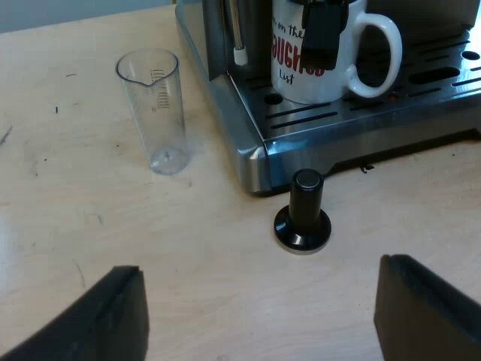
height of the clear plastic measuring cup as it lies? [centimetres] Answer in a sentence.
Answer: The clear plastic measuring cup stands 11.2 centimeters high.
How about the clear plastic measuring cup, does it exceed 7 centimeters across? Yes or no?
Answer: no
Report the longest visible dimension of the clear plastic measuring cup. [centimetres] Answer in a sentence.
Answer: In the real world, the longest dimension of the clear plastic measuring cup is about 11.8 centimeters.
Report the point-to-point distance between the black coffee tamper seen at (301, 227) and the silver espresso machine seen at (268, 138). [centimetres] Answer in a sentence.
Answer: The vector from the black coffee tamper seen at (301, 227) to the silver espresso machine seen at (268, 138) has a length of 8.5 centimeters.
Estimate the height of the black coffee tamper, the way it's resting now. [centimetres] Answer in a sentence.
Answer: In this pose, the height of the black coffee tamper is 7.0 centimeters.
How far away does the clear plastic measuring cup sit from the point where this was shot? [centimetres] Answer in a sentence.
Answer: The distance from the camera to the clear plastic measuring cup is 41.0 centimeters.
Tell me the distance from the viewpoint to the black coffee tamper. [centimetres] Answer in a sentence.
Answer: In camera coordinates, the black coffee tamper has a depth of 37.8 centimeters.
